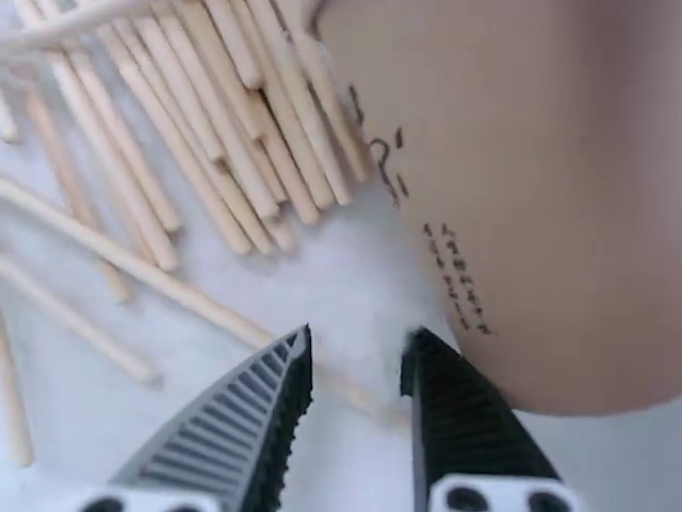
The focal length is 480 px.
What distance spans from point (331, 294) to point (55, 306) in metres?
0.087

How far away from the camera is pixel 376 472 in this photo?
14.3cm

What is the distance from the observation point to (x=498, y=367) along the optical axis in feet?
0.338

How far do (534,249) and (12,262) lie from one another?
15.4 cm

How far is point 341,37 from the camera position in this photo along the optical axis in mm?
85

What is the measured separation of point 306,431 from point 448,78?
0.110m

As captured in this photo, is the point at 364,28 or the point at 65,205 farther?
the point at 65,205

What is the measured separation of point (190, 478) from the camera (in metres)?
0.081

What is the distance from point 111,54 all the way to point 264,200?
0.060 m

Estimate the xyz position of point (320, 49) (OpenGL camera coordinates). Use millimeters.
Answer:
(-6, 57, -133)

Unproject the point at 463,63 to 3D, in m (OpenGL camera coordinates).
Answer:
(0.018, 0.029, -0.072)

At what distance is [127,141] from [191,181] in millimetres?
22

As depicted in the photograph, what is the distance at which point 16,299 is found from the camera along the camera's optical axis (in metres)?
0.153

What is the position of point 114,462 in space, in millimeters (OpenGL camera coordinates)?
(-72, -65, -154)

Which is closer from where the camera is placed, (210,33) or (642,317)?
(642,317)

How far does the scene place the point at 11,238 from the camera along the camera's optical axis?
5.98 inches

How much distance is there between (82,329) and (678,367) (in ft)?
0.506

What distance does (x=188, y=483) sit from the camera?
80 millimetres

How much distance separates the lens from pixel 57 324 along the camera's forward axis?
0.153 m

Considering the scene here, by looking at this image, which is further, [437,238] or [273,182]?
[273,182]

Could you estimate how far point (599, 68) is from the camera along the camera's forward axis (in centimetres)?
6.5
